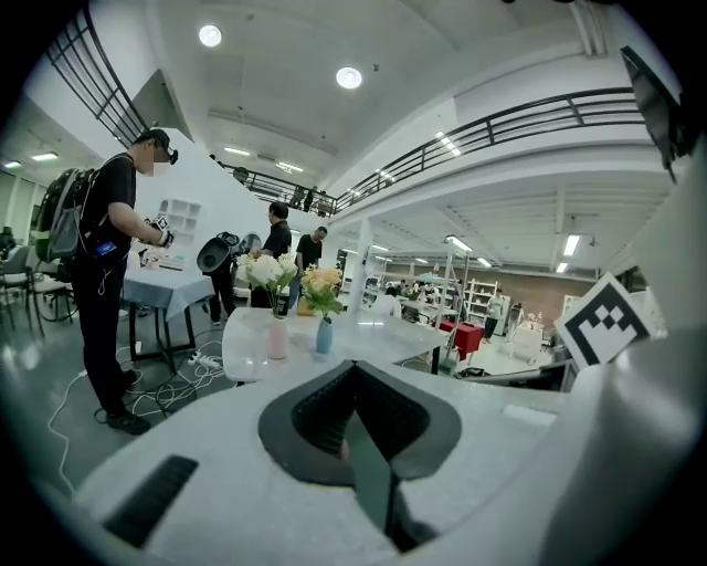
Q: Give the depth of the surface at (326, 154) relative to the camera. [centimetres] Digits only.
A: 536.1
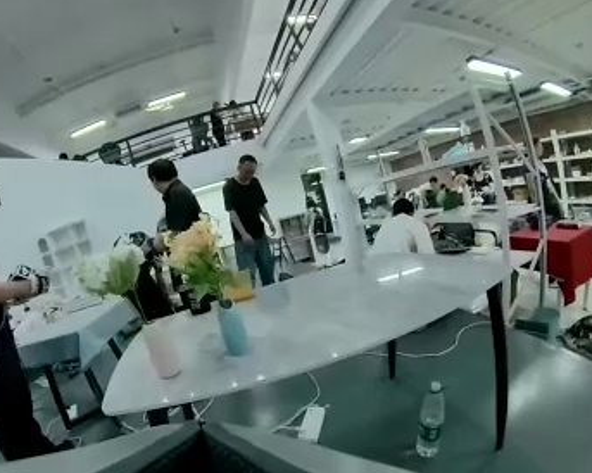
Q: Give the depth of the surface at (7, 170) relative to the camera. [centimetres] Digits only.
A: 260.3
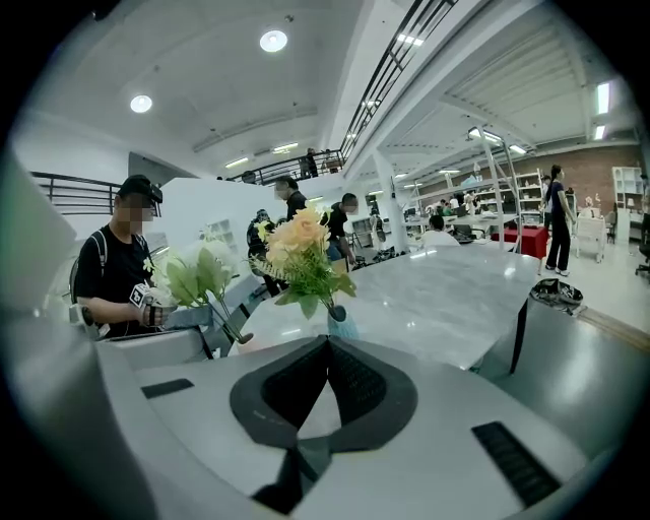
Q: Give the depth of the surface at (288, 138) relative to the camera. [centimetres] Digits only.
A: 464.9
